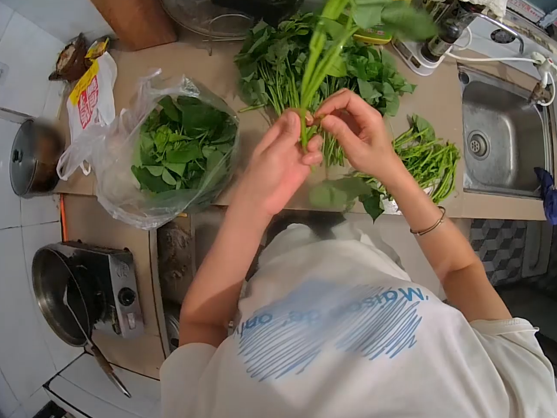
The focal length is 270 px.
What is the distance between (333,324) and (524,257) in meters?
2.243

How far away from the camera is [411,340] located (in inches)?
7.12

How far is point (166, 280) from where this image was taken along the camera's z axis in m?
1.067

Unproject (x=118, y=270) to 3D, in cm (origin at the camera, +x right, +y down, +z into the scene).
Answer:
(-51.3, 19.0, 71.0)

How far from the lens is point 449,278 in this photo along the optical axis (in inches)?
12.95

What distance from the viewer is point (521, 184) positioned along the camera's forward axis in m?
0.648

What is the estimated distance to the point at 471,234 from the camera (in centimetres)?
131.2

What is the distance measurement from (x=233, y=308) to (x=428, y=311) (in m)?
0.237

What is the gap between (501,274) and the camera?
143.2 centimetres

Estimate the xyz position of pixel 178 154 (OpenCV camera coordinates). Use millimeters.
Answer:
(-197, -103, 482)

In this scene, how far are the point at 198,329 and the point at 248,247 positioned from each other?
141 mm

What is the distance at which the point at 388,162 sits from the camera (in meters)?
0.293

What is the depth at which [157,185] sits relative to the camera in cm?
47.9

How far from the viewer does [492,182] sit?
27.30 inches

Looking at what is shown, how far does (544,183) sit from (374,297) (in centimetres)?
81.9

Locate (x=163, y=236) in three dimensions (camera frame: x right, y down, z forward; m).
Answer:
(-0.515, 0.122, 1.097)

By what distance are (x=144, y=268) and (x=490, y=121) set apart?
4.282 feet

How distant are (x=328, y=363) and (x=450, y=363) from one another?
4.02 inches
